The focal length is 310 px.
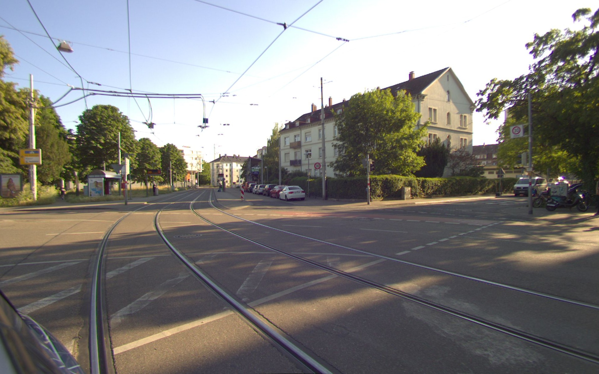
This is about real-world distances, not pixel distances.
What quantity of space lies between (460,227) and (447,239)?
2684 mm

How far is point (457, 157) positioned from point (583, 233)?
34278 mm

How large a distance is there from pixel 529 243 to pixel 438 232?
7.54 ft

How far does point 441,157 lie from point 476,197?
8975mm

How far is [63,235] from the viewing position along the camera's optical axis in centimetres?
929

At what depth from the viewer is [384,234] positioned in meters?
9.08

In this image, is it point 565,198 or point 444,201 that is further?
point 444,201

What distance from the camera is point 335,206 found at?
74.6 feet

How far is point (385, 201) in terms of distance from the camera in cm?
2499

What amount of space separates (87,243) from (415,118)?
2787cm

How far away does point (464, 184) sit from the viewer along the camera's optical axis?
31819 millimetres

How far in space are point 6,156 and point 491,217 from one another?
40780mm

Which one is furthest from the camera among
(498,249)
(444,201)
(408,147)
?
(408,147)

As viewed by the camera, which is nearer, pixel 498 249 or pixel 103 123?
pixel 498 249

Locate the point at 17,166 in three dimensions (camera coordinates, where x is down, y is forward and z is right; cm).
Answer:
(-193, 3124, -2791)

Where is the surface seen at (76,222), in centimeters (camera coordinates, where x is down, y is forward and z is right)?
(147, 1278, -895)

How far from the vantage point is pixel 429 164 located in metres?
37.8

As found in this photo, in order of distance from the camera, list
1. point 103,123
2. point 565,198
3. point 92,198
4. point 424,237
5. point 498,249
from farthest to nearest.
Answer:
1. point 103,123
2. point 92,198
3. point 565,198
4. point 424,237
5. point 498,249

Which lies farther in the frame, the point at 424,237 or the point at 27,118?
the point at 27,118

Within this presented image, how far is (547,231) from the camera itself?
9.47m

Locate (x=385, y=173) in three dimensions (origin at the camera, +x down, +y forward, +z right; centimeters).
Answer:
(-118, 2908, 842)

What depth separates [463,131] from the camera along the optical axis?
48516mm

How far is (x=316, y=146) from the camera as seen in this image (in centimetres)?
6061
